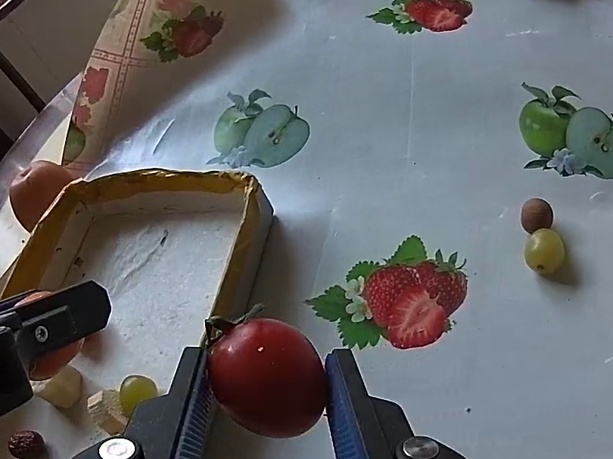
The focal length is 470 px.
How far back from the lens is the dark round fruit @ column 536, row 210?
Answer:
roughly 24.0 centimeters
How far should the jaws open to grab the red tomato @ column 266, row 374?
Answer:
roughly 2.7 centimeters
